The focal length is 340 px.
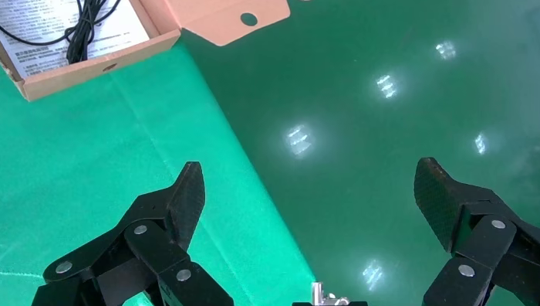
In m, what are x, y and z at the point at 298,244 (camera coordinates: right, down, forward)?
(0.045, 0.139, 0.511)

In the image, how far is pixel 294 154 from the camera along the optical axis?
53.6 cm

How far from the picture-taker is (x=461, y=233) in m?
0.111

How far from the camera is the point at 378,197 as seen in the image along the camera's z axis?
0.619 metres

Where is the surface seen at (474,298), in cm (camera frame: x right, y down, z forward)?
(4.5, 3.2, 7.1)

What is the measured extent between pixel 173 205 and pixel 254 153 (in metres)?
0.385

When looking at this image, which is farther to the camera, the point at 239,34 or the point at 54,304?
the point at 239,34

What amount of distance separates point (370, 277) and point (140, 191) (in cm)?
40.7

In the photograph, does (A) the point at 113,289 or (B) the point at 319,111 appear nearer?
(A) the point at 113,289

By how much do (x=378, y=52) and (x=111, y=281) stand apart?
2.206 feet

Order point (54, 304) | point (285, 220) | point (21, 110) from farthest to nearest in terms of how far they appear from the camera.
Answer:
point (285, 220)
point (21, 110)
point (54, 304)

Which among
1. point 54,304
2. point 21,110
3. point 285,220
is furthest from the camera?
point 285,220

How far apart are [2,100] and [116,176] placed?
13.2cm

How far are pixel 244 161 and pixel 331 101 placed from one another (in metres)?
0.212

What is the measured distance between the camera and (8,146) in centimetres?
35.3

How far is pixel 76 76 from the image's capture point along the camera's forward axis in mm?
378

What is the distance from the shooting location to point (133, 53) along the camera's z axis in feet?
1.328

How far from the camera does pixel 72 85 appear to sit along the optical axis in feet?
1.281

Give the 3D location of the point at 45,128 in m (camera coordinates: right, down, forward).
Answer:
(-0.241, -0.026, 0.371)

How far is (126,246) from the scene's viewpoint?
102 millimetres

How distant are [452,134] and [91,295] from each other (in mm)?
776

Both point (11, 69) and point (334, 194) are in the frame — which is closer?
point (11, 69)

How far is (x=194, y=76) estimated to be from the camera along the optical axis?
47.1 cm
